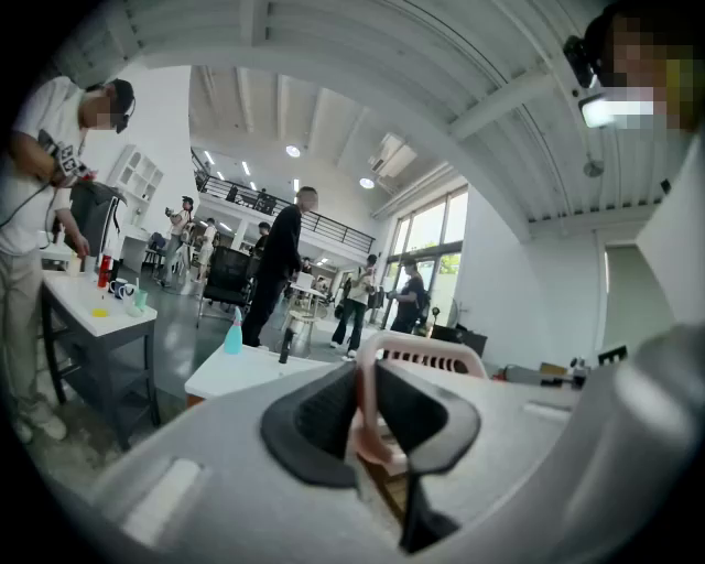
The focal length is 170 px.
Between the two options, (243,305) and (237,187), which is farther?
(237,187)

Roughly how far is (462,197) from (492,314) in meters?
3.334

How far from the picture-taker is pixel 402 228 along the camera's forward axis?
6.446 meters

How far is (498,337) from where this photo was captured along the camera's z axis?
2.037 meters

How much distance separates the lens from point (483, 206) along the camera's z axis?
2.882 metres

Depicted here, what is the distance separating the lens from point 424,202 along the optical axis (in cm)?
511.8

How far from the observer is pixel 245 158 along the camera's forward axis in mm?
5305

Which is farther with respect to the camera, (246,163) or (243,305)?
(246,163)

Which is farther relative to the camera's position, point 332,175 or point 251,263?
point 332,175

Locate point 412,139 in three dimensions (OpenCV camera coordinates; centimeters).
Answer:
(157.4, -422.7, 403.1)

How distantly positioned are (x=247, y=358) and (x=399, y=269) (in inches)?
215.08

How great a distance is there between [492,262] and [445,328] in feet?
5.070

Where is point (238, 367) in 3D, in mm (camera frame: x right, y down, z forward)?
(-516, 376, 563)

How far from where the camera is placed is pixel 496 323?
7.026 feet

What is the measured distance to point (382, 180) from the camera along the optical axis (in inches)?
227.90

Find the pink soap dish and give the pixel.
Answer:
(424, 355)

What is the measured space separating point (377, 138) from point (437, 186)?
8.714ft

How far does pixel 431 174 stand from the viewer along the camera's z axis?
4130mm
